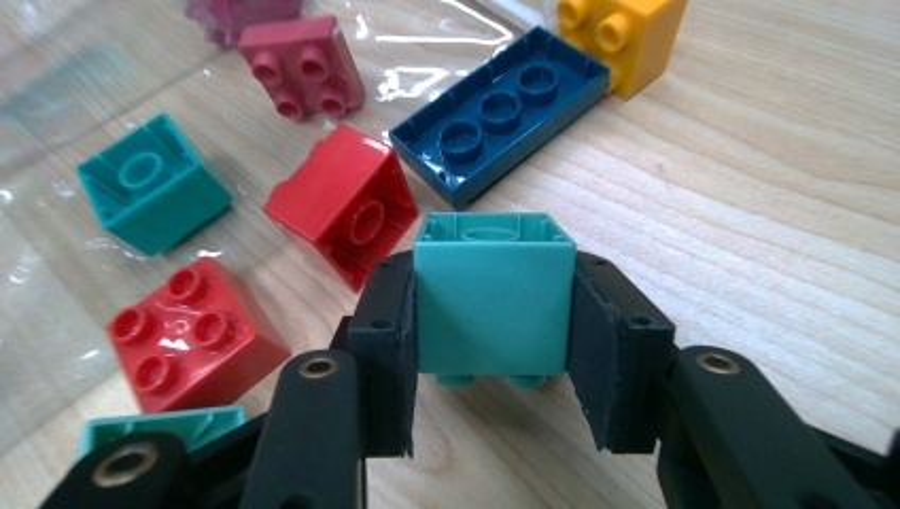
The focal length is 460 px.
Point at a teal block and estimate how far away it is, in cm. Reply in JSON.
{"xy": [493, 306], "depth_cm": 8.1}
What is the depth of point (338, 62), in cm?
14.6
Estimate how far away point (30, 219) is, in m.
0.165
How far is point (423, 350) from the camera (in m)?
0.084
